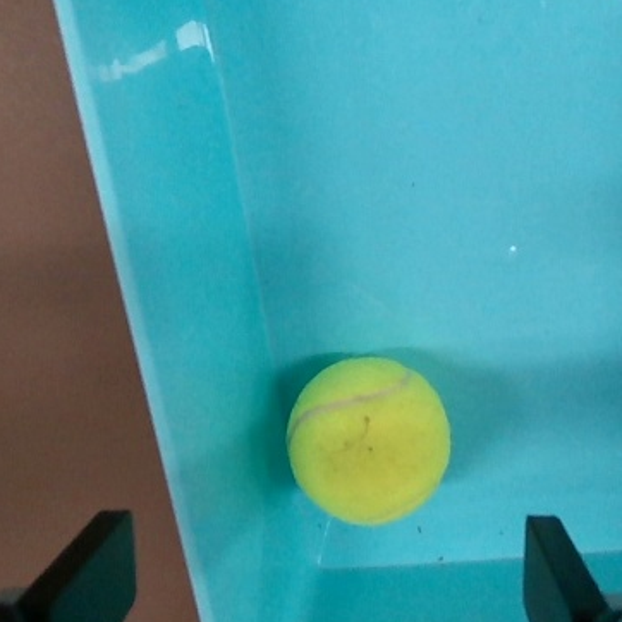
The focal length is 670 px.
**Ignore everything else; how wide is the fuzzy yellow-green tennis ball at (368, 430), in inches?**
2.5

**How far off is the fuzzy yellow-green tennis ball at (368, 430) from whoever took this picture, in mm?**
243

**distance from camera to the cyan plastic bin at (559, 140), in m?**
0.265

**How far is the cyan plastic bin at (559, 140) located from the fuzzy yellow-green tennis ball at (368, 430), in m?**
0.136

